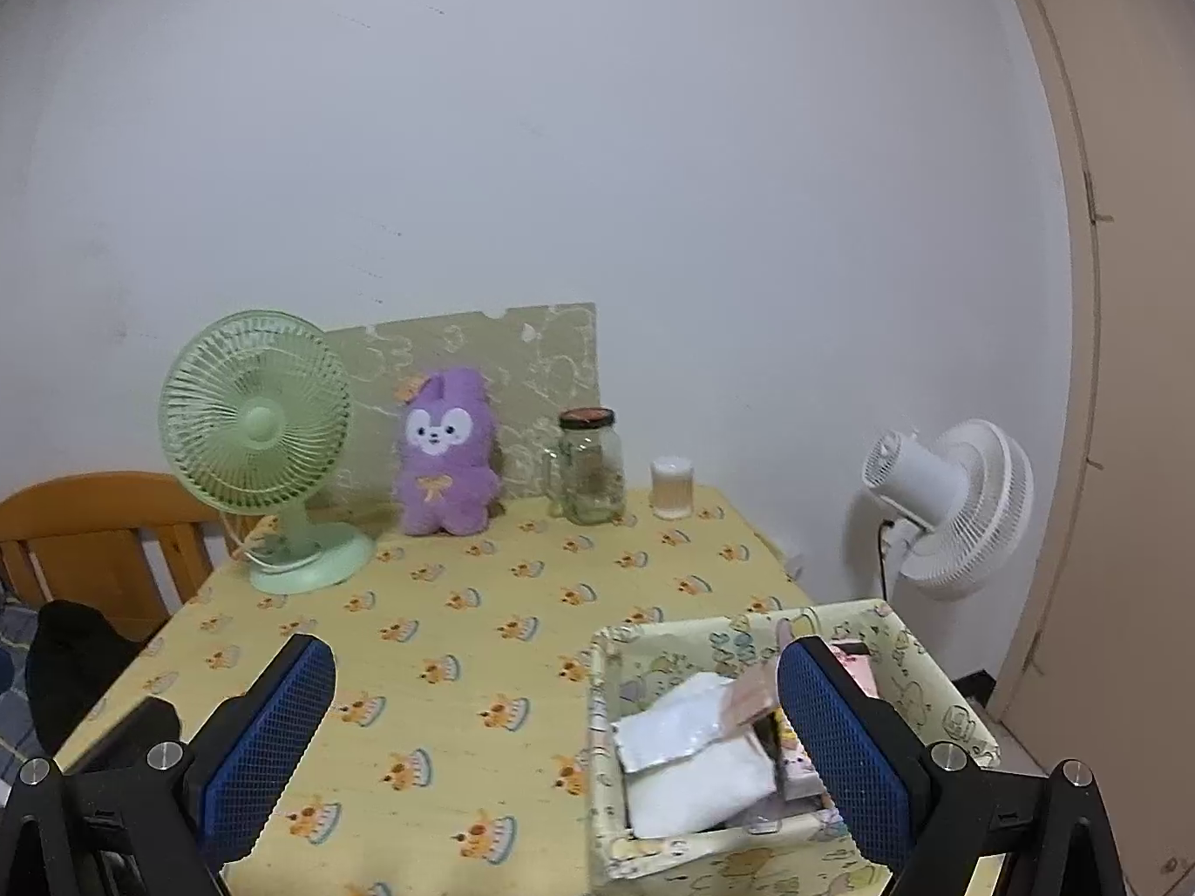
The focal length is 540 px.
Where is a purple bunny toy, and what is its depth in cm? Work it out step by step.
Location: (444, 487)
Edge pixels: (447, 369), (447, 532)
Size in the image = 532 - 369 = 163 px
Physical size ≈ 22.2 cm
Distance from the camera = focal length * physical size / size in the image = 540 * 22.2 / 163 = 73.5 cm
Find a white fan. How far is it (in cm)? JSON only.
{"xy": [962, 491], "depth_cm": 62.5}
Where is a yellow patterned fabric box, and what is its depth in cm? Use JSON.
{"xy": [788, 865], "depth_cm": 17.3}
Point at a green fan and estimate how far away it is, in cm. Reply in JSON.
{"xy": [255, 397], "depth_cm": 47.1}
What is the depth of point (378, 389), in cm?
74.7
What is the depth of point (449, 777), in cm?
32.3
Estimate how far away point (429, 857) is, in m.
0.260
